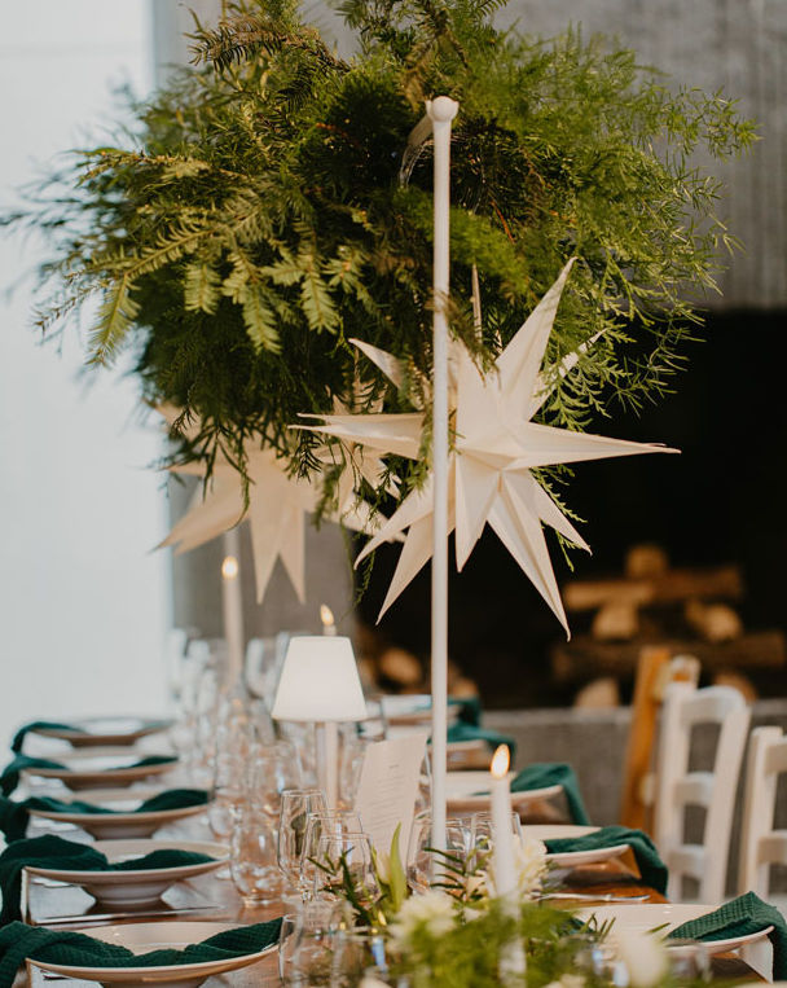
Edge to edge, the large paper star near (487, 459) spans 0.51 m.
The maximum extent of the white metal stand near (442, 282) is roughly 0.92 m.
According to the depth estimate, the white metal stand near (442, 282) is 2.50 m from the camera.
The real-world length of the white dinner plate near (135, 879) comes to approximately 0.30 m.
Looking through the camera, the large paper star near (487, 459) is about 2.59 m away.
